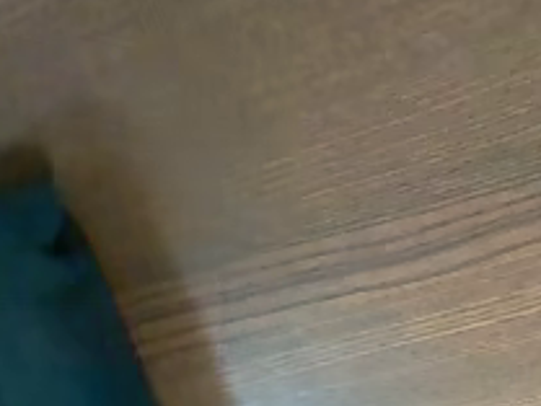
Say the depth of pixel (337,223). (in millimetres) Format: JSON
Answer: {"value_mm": 371}
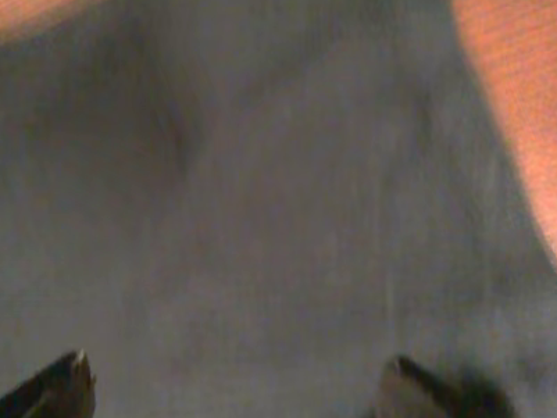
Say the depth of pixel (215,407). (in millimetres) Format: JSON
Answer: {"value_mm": 204}
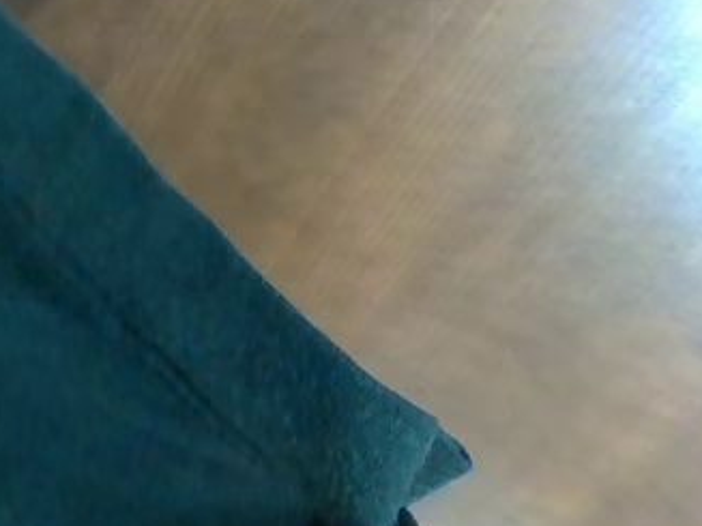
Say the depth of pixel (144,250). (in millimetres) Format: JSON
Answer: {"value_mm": 171}
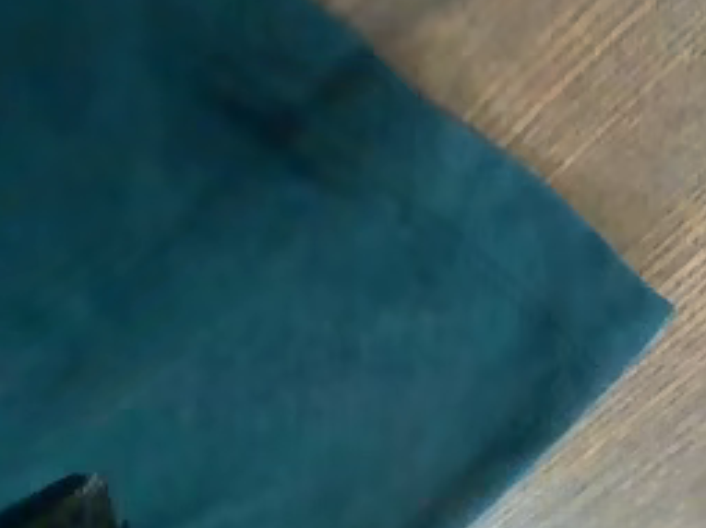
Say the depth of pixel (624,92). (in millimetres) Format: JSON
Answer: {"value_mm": 175}
